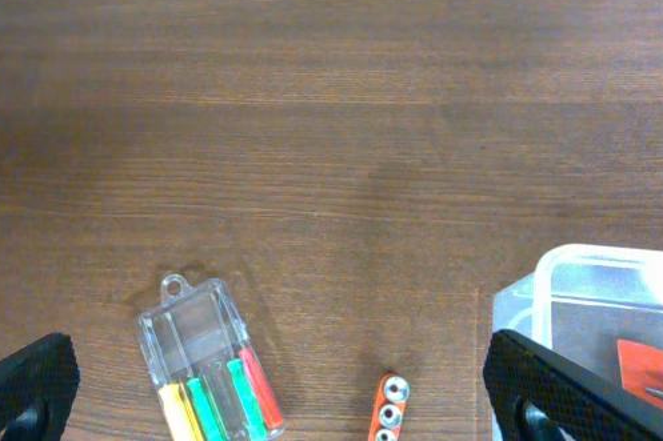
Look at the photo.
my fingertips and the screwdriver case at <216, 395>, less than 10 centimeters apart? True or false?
False
